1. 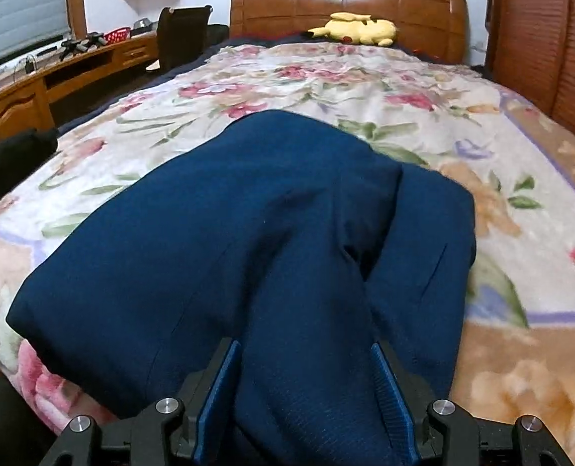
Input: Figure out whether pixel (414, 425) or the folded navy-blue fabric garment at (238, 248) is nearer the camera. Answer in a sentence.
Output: It looks like pixel (414, 425) is nearer.
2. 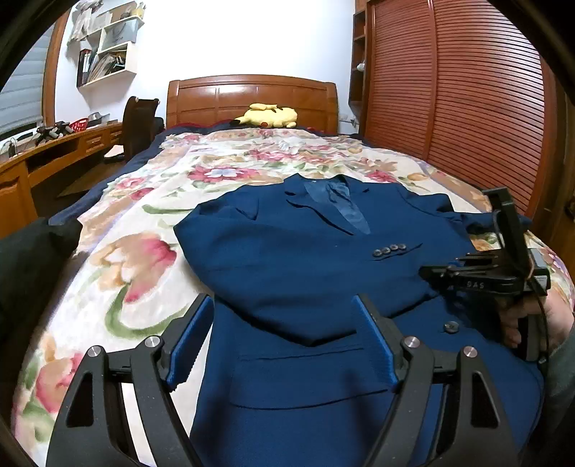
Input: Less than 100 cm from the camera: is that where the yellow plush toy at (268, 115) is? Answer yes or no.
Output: No
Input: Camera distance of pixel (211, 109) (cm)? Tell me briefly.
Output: 144.6 cm, roughly.
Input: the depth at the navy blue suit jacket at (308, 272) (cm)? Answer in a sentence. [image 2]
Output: The navy blue suit jacket at (308, 272) sits about 24.1 cm away.
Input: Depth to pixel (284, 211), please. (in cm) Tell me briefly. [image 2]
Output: Around 40.1 cm.
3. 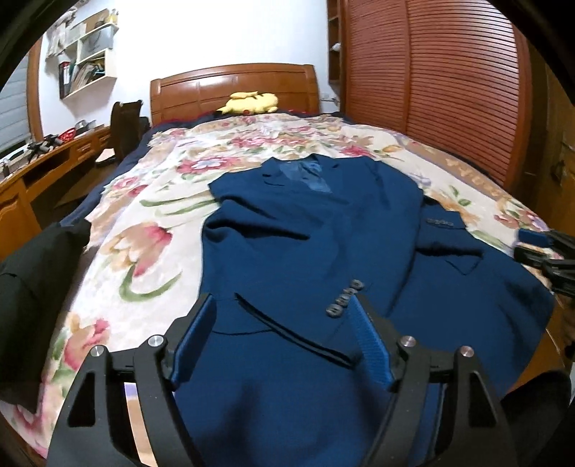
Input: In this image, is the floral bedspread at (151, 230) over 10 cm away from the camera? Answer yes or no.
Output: Yes
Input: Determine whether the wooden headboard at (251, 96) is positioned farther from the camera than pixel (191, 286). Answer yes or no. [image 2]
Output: Yes
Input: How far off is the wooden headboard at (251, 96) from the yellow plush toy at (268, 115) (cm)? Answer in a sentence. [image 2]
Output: I get 29.6 cm.
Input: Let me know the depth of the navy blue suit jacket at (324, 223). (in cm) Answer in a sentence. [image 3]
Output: That's 33.7 cm.
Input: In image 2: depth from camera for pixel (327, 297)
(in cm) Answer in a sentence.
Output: The depth is 21.5 cm.
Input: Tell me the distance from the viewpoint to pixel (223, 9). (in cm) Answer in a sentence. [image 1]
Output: I'd estimate 164.5 cm.
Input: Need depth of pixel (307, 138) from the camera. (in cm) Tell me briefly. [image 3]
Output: Roughly 87.9 cm from the viewpoint.
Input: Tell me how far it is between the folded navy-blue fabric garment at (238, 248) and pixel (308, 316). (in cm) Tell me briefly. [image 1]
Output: Best guess: 4.6 cm.
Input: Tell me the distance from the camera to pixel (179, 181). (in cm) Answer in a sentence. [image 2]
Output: I'd estimate 52.2 cm.
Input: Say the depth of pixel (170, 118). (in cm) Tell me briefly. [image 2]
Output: About 140.2 cm from the camera.
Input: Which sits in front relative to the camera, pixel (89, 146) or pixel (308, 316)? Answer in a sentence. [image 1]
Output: I'd say pixel (308, 316).
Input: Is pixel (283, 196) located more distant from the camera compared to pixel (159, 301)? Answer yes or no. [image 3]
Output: Yes
